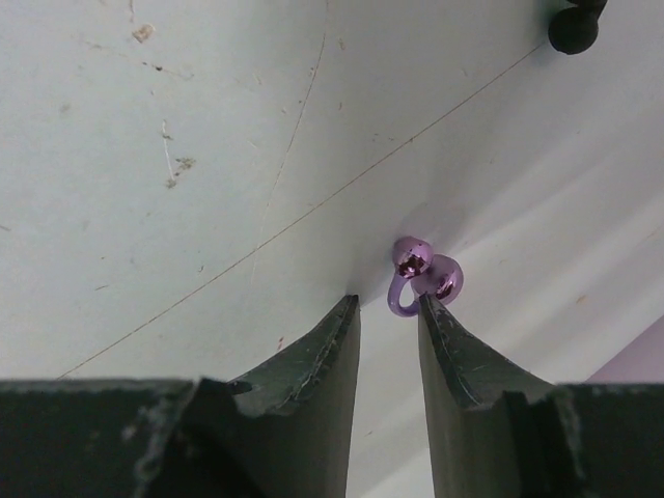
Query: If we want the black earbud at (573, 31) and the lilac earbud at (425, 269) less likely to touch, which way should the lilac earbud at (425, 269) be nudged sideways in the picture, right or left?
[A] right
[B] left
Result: B
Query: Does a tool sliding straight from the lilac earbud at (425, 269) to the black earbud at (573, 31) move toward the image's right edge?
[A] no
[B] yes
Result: B
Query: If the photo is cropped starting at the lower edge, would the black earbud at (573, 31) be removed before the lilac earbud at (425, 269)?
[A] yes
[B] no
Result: B
